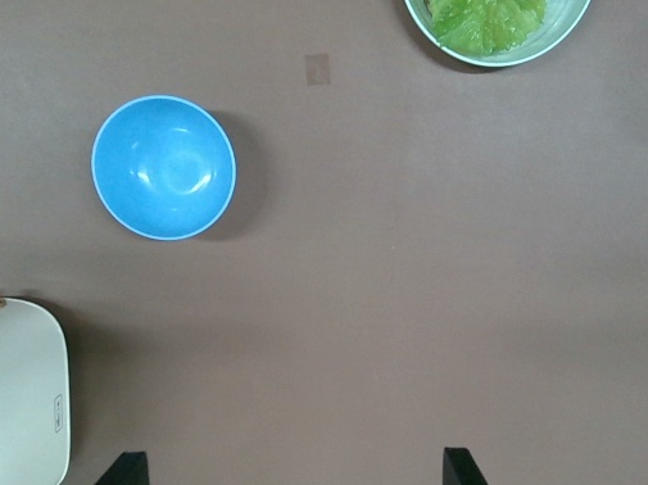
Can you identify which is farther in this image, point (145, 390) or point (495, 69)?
point (145, 390)

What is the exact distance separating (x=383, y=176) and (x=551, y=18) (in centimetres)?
22.9

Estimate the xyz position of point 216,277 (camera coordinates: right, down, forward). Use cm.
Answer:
(-11.8, 3.9, 54.8)

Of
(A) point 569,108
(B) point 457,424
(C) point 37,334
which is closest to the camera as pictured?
(C) point 37,334

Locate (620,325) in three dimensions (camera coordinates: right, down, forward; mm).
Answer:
(347, 97, 569)

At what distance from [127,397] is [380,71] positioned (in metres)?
0.457

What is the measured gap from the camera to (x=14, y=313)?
1.628 feet

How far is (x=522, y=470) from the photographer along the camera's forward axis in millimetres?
593

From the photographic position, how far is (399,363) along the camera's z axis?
0.568m

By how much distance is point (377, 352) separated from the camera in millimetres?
566

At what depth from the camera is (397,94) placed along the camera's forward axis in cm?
52.5

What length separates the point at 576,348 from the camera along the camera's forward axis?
57.1 cm

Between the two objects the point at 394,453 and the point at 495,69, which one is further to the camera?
the point at 394,453

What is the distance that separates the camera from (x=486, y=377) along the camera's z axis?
574mm

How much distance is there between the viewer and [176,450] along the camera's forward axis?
57.7 centimetres

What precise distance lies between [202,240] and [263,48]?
8.24 inches

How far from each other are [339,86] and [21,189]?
0.351m

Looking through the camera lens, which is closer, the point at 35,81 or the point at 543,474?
the point at 35,81

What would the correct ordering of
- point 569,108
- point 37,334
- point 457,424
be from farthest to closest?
point 457,424
point 569,108
point 37,334

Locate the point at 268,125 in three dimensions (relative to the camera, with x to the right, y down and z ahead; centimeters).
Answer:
(-5.7, -12.2, 52.7)

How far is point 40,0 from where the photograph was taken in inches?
19.78

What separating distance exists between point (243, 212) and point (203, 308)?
0.384 ft

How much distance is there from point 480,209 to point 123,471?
1.578 ft
